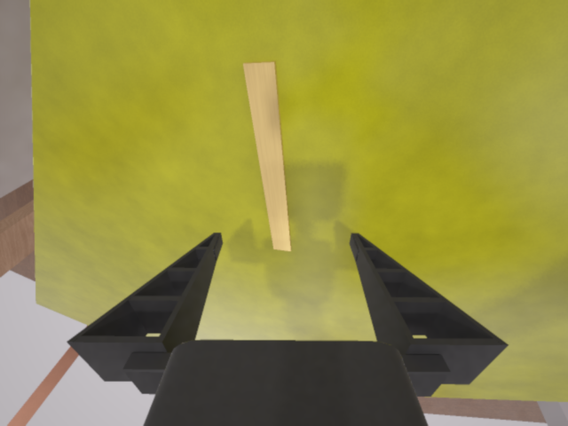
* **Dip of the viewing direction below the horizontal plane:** 45°
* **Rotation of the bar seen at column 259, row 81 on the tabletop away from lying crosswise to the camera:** 86°
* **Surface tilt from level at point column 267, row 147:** 0°
